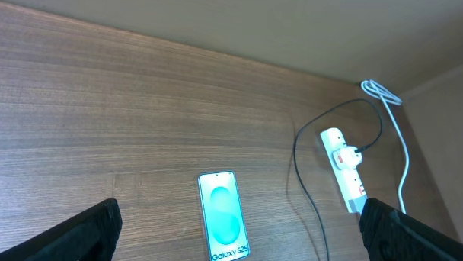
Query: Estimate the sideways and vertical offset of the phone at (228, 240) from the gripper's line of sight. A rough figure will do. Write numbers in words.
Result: left one inch and down eleven inches
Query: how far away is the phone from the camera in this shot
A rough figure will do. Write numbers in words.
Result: sixteen inches
